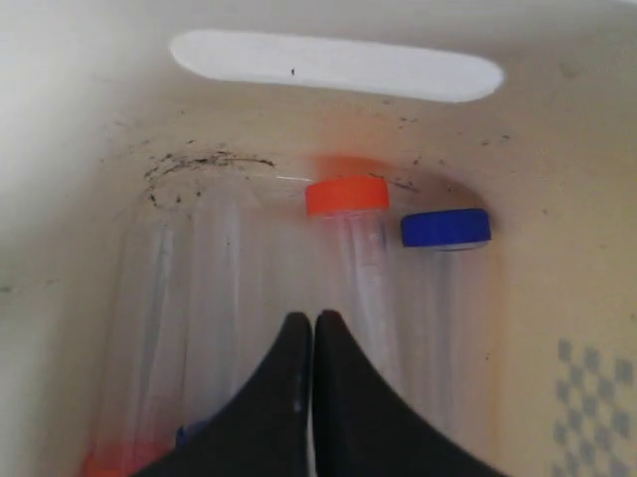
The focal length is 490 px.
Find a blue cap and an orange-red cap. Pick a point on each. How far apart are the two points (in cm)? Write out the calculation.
Blue cap: at (463, 226), depth ≈ 19.7 cm
Orange-red cap: at (354, 193), depth ≈ 19.3 cm
Difference across the image ≈ 4.6 cm
Depth difference = 19.7 − 19.3 = 0.4 cm
Total distance = √(difference across the image² + depth difference²) = √(4.6² + 0.4²) = 4.6 cm
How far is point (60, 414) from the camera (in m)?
0.192
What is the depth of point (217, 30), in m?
0.112
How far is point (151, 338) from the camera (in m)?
0.213
